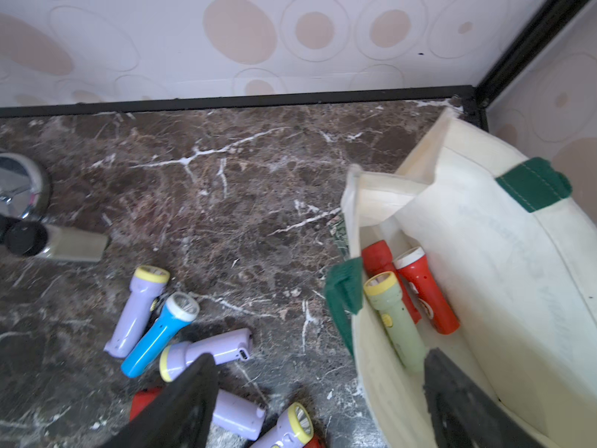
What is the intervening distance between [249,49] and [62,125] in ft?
1.247

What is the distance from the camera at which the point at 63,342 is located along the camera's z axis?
1.414 ft

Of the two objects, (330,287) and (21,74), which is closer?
(330,287)

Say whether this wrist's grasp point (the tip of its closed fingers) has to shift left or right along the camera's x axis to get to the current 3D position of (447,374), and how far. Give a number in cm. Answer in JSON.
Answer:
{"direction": "right", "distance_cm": 3.8}

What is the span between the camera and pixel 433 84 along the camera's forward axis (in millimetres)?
453

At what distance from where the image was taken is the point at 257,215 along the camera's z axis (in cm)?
43.1

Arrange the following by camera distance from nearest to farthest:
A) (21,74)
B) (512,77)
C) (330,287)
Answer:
(330,287) → (512,77) → (21,74)

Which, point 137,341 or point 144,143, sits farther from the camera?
point 144,143

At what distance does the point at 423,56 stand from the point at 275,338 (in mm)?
489

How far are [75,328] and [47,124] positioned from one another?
1.164ft

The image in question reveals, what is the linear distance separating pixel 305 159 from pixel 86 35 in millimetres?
364

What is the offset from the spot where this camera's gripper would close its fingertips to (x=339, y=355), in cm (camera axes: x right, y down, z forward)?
(5.4, 13.6, 28.1)

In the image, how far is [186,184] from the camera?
0.456 metres

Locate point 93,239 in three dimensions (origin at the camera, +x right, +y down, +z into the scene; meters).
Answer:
(-0.320, 0.023, 0.423)

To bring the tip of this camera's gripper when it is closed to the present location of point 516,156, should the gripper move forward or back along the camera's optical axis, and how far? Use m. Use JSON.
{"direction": "forward", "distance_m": 0.087}

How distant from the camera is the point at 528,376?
268mm

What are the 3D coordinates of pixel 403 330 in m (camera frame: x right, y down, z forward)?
(0.135, 0.127, 0.310)

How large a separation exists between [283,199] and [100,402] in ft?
1.311

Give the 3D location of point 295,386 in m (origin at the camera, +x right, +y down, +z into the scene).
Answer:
(-0.003, 0.227, 0.377)

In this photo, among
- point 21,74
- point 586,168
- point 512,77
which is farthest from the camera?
point 21,74

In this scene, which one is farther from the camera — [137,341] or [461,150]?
[137,341]

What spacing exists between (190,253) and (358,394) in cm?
33.4

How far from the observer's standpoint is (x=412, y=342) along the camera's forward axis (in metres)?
0.311

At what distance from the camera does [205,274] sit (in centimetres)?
42.4

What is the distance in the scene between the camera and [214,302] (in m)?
0.415

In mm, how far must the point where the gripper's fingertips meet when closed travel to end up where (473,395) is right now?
50

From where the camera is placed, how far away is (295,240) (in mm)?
416
